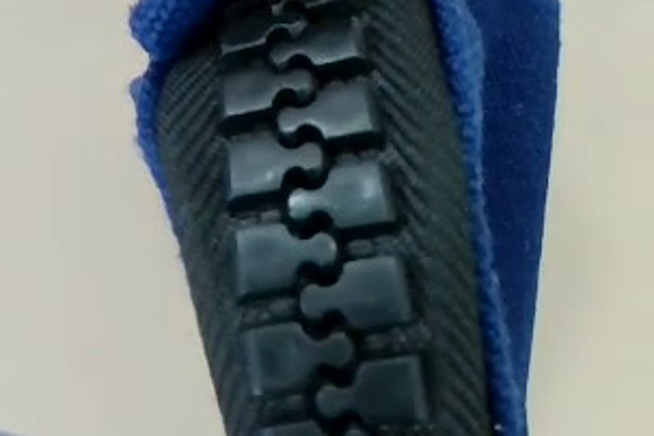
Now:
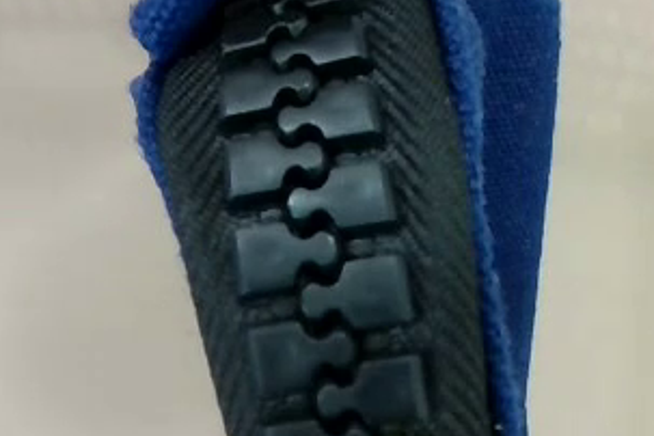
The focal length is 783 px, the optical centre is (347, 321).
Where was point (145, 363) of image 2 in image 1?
hidden
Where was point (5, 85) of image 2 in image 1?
out of view
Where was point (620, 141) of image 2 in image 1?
out of view
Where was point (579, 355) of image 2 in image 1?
out of view
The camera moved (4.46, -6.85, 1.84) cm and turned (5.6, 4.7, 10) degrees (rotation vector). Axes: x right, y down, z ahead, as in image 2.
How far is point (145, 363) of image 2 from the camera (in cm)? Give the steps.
Same point in image 1: hidden, so can't triangulate
Estimated depth ≈ 35.8 cm
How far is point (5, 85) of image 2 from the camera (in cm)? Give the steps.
Same point in image 1: out of view, so can't triangulate
Estimated depth ≈ 31.0 cm
